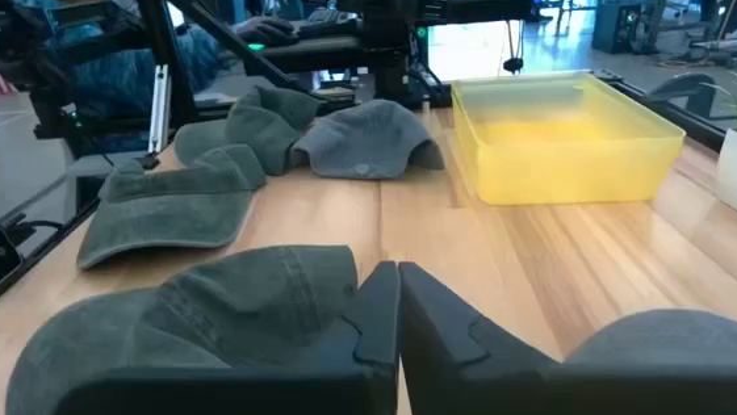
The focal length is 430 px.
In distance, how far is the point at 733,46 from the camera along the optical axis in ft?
11.693

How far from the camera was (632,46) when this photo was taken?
3816mm

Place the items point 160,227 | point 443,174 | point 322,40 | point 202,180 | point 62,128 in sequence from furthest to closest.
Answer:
point 322,40, point 62,128, point 443,174, point 202,180, point 160,227

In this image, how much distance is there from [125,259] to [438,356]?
1.351 ft

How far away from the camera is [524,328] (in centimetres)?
30.8

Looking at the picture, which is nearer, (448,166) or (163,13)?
(448,166)

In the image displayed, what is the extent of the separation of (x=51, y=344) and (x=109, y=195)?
0.221 metres

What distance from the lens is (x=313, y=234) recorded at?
16.34 inches

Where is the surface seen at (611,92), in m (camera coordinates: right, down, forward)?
(0.308, -0.146, 0.542)

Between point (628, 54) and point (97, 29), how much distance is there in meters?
4.293

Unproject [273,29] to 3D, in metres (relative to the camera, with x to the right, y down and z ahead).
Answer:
(-0.227, -0.427, 1.013)

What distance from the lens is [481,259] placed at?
0.376 m

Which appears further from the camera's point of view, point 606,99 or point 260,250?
point 606,99

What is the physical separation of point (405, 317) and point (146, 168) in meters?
0.594

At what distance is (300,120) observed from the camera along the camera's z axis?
2.053 feet

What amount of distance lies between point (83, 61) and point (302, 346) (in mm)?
711

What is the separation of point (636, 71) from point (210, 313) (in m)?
3.924

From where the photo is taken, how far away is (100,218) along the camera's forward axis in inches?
16.09

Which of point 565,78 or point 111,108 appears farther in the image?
point 111,108

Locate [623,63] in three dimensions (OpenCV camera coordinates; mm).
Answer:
(2114, -1194, 3550)

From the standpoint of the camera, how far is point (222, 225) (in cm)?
40.9

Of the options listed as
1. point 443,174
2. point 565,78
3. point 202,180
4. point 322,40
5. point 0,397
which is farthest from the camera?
point 322,40

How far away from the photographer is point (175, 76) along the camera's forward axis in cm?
70.5
